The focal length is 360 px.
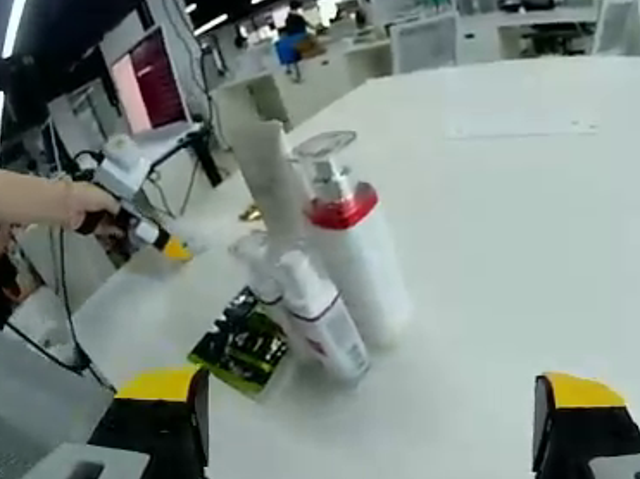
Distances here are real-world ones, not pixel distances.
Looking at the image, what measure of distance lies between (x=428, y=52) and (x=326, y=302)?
1.982m

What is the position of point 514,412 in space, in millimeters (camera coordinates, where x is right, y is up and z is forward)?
(122, -117, 192)

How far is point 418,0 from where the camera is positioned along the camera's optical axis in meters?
4.447

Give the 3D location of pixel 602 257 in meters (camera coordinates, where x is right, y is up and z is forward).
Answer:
(0.251, -0.023, 0.252)

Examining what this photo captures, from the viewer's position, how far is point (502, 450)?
0.175 meters

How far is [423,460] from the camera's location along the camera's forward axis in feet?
0.630

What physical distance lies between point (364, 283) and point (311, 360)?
83 millimetres

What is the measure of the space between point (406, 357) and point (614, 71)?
86.8 cm

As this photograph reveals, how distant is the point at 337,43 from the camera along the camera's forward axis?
10.033 ft

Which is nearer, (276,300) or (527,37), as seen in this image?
(276,300)

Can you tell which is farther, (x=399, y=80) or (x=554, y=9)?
(x=554, y=9)

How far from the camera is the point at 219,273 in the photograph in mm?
464

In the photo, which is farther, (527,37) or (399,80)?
(527,37)

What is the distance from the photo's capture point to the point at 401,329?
27.4cm

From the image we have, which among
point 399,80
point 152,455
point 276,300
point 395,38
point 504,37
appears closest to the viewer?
point 152,455

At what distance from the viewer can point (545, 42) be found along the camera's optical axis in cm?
220.4

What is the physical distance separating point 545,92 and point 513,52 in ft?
7.177

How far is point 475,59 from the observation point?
207.3cm

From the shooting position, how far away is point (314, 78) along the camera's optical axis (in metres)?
2.862

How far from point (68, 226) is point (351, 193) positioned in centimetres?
40.8

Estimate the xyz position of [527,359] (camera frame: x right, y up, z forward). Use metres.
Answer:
(0.144, -0.090, 0.219)

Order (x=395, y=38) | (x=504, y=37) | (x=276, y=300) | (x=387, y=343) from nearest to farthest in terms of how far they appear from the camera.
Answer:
(x=276, y=300) → (x=387, y=343) → (x=395, y=38) → (x=504, y=37)

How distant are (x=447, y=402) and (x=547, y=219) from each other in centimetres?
22.3
